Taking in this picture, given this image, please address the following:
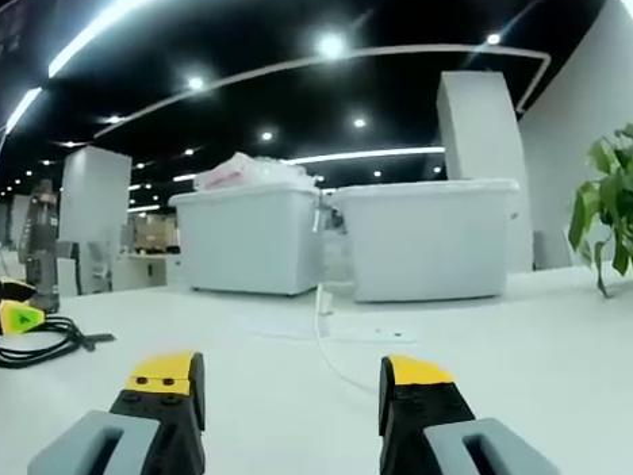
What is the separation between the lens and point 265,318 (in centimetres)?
48.8

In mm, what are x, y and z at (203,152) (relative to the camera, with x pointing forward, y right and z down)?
(5030, -2168, -1630)

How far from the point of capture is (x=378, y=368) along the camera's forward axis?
0.269 meters

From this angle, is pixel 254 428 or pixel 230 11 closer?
pixel 254 428

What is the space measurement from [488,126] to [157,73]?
378.2cm

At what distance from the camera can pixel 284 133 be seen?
455.0 cm

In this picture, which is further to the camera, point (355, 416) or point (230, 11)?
point (230, 11)

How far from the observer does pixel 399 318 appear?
1.511 feet

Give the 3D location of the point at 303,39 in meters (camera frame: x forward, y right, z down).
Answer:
(2.444, -0.106, -2.033)

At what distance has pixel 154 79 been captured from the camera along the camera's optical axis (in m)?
2.729

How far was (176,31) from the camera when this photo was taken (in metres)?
2.062

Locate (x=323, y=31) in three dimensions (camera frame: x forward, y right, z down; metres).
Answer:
(2.321, 0.105, -2.044)

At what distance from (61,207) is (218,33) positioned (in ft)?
14.281

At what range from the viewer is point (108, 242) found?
3.805m

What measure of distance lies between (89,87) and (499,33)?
4862 mm

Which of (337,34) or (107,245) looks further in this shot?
(107,245)

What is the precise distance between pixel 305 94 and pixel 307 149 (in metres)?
1.562

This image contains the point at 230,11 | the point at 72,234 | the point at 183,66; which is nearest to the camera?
the point at 230,11

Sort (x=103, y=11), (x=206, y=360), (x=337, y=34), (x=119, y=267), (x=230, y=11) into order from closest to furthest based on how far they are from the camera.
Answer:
(x=206, y=360), (x=103, y=11), (x=230, y=11), (x=337, y=34), (x=119, y=267)

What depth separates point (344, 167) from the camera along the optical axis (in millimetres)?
5308

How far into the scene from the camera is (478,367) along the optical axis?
23.3cm

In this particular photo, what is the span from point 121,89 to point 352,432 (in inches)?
164.62

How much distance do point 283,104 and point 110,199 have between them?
350.0 cm
